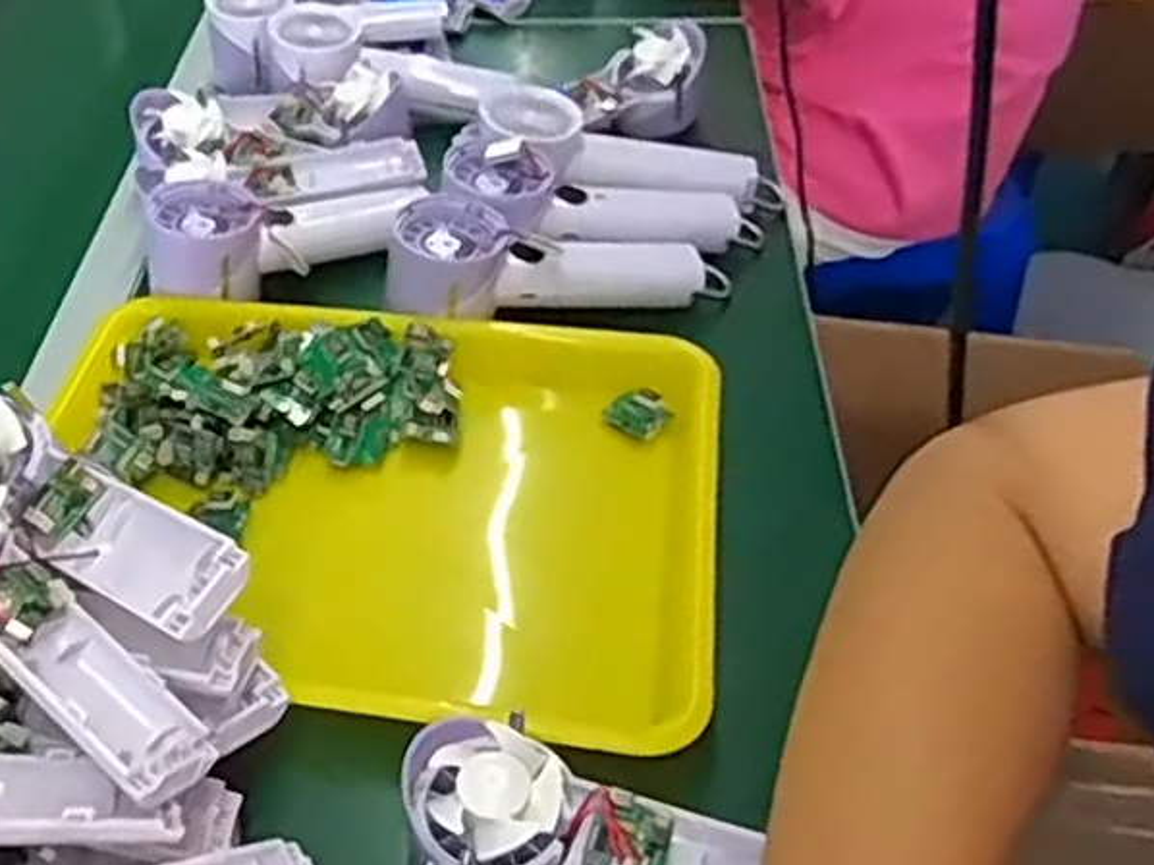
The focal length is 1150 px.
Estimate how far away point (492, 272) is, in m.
0.631
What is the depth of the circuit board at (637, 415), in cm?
59.6
